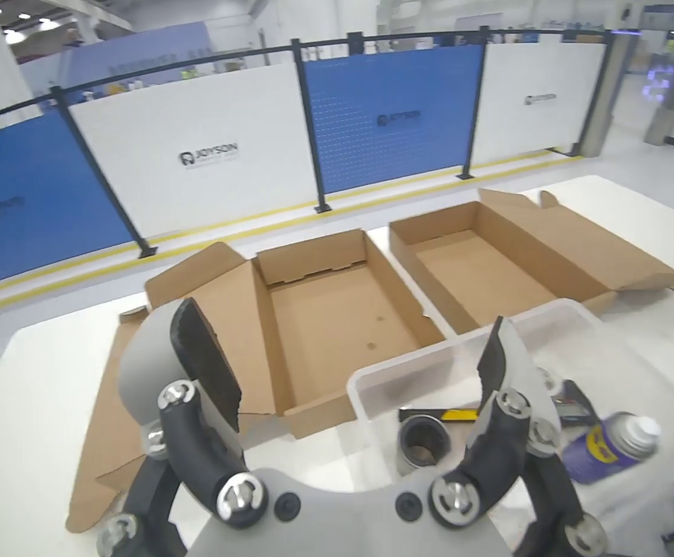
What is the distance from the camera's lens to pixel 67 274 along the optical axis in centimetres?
218.3

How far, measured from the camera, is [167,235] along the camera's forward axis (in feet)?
8.005

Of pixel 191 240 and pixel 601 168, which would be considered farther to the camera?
pixel 601 168

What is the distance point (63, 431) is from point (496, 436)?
544 mm

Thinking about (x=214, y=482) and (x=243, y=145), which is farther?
(x=243, y=145)

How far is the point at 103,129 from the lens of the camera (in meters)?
1.898

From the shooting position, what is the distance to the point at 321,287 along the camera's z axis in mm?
543

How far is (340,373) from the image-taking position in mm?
400

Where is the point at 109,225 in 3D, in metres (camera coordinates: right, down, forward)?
(-1.745, -0.407, 2.236)

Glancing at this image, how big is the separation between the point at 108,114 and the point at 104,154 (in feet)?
0.867

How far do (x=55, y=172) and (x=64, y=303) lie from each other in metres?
0.880

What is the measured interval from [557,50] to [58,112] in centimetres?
378.5

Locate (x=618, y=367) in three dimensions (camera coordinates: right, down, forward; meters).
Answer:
(0.310, 0.095, 0.285)

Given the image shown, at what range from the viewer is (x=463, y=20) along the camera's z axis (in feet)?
9.657

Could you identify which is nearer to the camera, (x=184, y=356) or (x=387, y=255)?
(x=184, y=356)

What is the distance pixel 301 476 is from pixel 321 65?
8.022 feet

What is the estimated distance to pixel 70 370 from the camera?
17.84 inches

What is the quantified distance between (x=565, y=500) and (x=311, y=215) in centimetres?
256.0

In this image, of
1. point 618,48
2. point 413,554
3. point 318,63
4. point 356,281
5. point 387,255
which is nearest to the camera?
point 413,554

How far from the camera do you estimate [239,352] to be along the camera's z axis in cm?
37.8

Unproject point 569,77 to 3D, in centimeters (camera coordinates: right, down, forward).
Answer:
(213.6, -187.3, 255.7)

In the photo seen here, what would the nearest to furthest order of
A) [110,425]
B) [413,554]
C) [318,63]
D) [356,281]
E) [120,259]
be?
[413,554] → [110,425] → [356,281] → [318,63] → [120,259]

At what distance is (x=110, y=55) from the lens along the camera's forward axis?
2.154m
